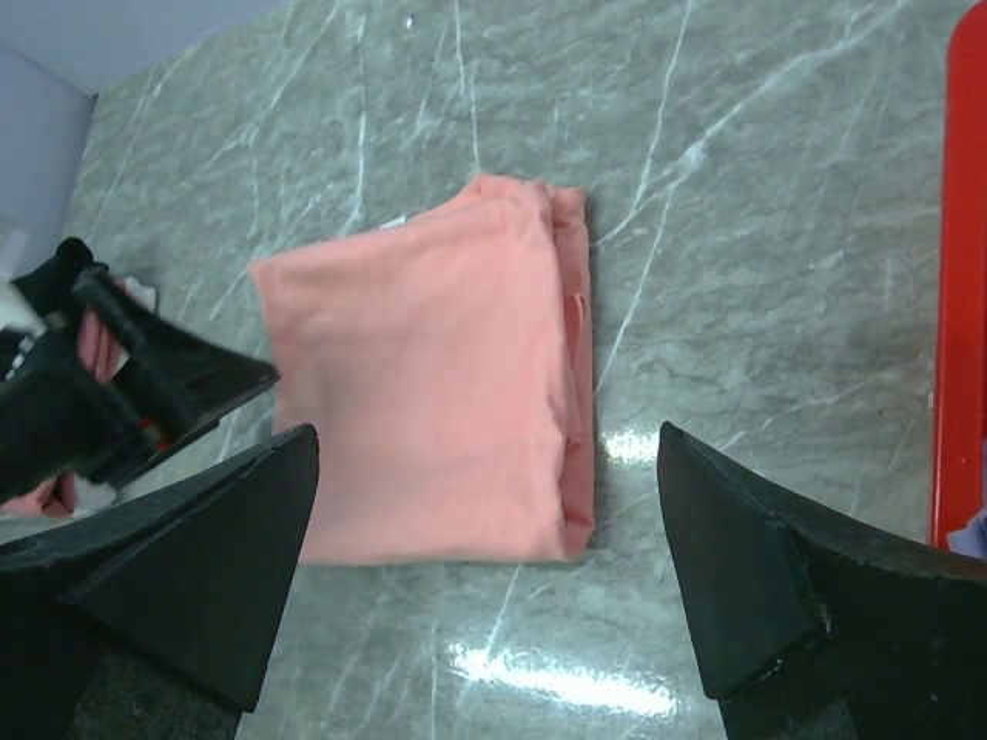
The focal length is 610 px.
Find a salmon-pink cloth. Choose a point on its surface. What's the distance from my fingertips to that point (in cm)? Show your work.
Where the fingertips would meet: pixel (483, 442), depth ≈ 14.9 cm
Salmon-pink cloth: pixel (434, 343), depth ≈ 39.2 cm
Ahead = object depth − fingertip depth = 39.2 − 14.9 = 24.3 cm
Right of the fingertips ≈ -4.1 cm
Down from the fingertips ≈ -3.4 cm
Distance = √(ahead² + right² + down²) = √(24.3² + (-4.1)² + (-3.4)²) = 24.9 cm
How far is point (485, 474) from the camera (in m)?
0.342
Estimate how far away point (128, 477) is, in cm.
35.3
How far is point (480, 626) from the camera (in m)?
0.354
